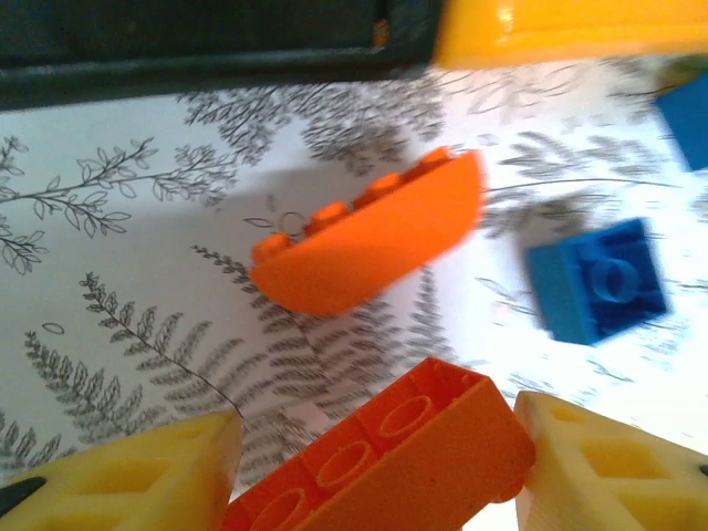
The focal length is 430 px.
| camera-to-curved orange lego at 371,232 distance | 0.100 m |
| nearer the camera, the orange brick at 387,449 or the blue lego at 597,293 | the orange brick |
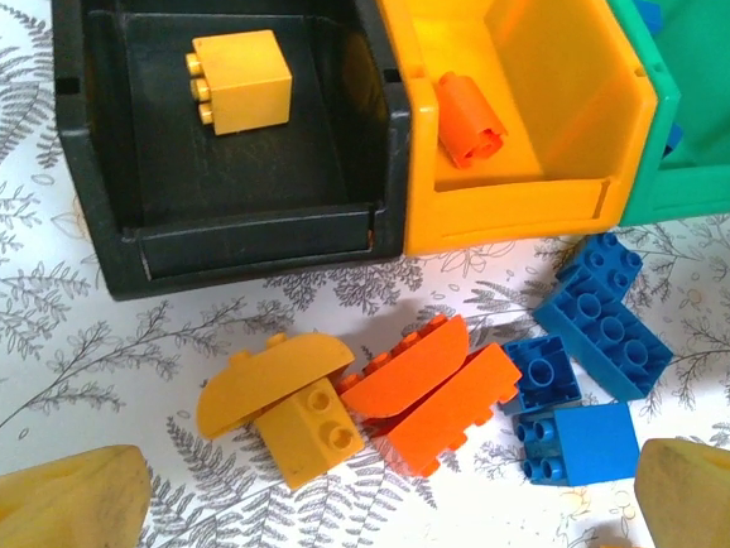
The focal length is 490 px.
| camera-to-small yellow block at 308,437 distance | 0.186 m |
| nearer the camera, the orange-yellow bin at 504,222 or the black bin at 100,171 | the black bin |
